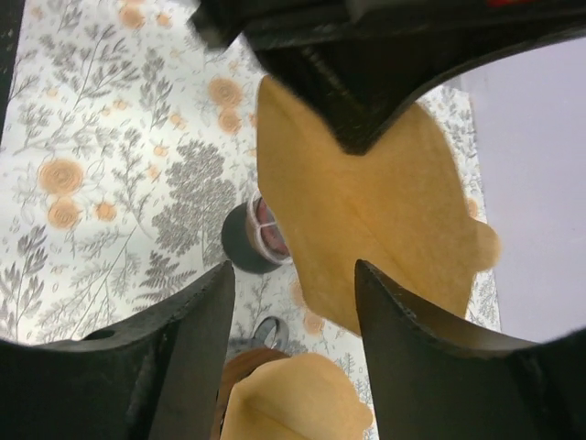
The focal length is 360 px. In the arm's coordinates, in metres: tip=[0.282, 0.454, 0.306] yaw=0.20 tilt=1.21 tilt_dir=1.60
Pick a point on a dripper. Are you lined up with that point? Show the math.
Dripper: at (265, 234)
Spot straight below the gripper: (189, 310)
Offset right in the picture ≈ 0.040 m
Offset up in the picture ≈ 0.058 m
Picture right, in the arm's axes = (cos(yaw), sin(yaw)) = (cos(0.20), sin(0.20)) = (0.980, 0.199)
Picture up, in the arm's axes = (-sin(yaw), cos(yaw)) = (-0.199, 0.980)
Move = offset right × picture right + offset up × picture up = 0.040 × (0.980, 0.199) + 0.058 × (-0.199, 0.980) = (0.028, 0.065) m
Target = tip + move = (0.282, 0.454) + (0.028, 0.065) = (0.310, 0.519) m
Length of the move = √(0.028² + 0.065²) = 0.071 m
Lined up (within 0.02 m)? 0.071 ≥ 0.02, so no
